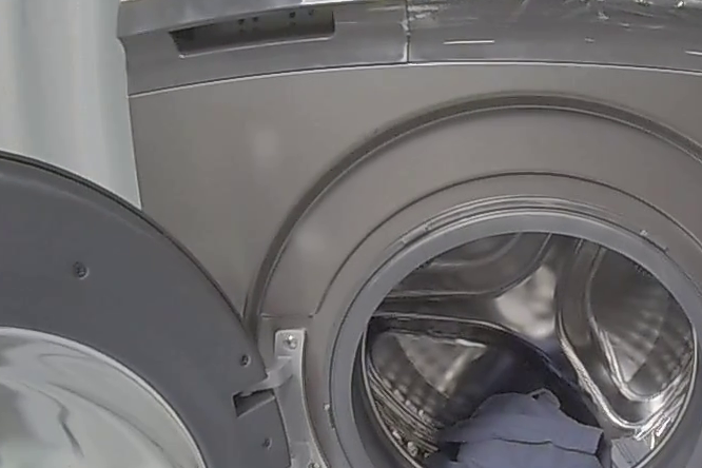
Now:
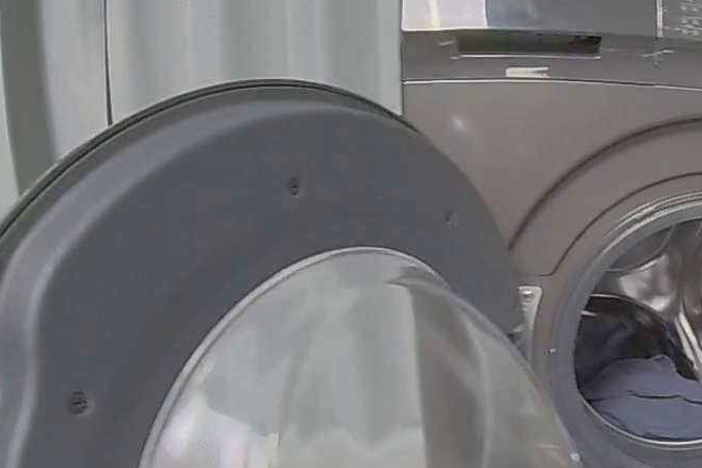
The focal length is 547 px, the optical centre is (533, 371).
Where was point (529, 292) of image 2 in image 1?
[291, 336]
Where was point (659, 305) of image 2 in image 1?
[540, 330]
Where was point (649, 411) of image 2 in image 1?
[513, 461]
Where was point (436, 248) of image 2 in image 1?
[66, 311]
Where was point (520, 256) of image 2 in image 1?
[275, 294]
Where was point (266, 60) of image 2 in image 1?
hidden
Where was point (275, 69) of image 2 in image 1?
hidden
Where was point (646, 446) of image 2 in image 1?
out of view
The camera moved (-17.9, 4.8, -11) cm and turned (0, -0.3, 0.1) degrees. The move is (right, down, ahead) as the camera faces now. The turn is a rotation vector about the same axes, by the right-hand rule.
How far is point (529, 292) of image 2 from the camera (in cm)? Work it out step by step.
Same point in image 1: (291, 336)
Lens distortion: too large to triangulate
Estimated depth ≈ 51.3 cm
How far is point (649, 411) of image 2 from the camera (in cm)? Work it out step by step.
Same point in image 1: (513, 461)
Lens distortion: small
With the camera's turn undone = (513, 461) rotated by (0, 0.3, -0.1) degrees = (516, 461)
Parallax in x = 516 − 649 = -133 px
Pixels from centre = 516 − 533 = -17 px
Depth = (focal length × move right − pixels from centre × move ahead) / parallax = (547 × (-17.9) − (-17) × (-11)) / (-133) = (-9791.3 − 187) / (-133) = -9978.3 / (-133) = 75.0 cm
